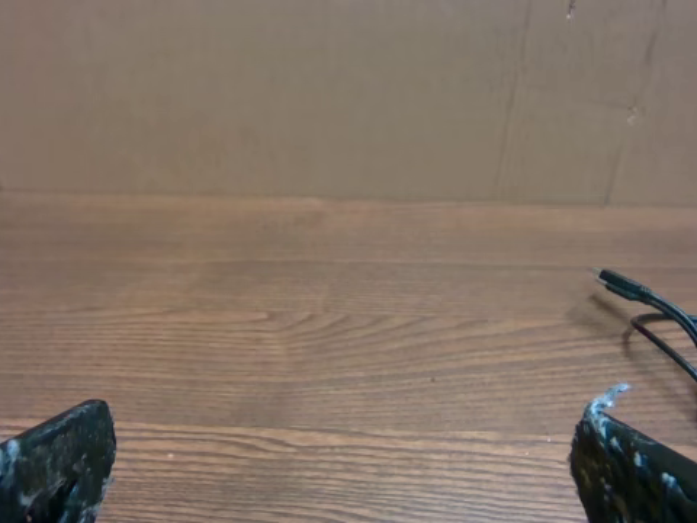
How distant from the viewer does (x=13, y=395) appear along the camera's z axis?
325mm

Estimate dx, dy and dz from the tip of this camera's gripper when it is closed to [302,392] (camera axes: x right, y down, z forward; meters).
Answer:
(-0.031, 0.057, 0.232)

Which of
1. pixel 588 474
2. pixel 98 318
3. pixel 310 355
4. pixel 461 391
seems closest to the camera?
pixel 588 474

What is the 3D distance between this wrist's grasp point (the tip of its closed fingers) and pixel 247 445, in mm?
220

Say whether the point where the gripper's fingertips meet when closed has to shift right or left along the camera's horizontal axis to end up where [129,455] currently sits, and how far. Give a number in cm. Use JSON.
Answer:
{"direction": "left", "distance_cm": 13.1}

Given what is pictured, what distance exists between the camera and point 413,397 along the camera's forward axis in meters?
0.325

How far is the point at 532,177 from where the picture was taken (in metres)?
0.598

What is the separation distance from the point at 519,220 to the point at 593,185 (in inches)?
4.87

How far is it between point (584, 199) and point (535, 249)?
0.550ft

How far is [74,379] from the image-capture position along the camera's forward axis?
1.106ft

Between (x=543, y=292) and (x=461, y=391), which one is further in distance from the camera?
(x=543, y=292)

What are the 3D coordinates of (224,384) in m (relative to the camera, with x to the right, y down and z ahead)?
(-0.088, 0.087, 0.334)

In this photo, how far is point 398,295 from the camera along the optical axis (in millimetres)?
428

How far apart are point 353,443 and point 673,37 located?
552 millimetres

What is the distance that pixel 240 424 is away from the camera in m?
0.304

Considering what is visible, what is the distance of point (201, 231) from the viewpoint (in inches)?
21.13

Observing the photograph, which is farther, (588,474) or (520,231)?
(520,231)

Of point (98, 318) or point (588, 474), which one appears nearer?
point (588, 474)

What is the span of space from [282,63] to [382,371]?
0.379 meters

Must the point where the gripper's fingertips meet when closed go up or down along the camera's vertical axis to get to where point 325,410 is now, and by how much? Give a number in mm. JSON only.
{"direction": "down", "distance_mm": 65}

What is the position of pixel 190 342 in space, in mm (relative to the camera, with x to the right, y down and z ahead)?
(-124, 64, 373)

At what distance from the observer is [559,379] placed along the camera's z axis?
1.109ft

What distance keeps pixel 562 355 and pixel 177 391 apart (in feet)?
0.936

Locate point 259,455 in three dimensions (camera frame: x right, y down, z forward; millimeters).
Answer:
(-54, 117, 284)

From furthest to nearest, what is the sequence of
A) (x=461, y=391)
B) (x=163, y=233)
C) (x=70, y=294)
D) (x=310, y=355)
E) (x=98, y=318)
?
(x=163, y=233), (x=70, y=294), (x=98, y=318), (x=310, y=355), (x=461, y=391)

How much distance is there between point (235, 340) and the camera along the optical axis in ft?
1.229

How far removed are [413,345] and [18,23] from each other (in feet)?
1.841
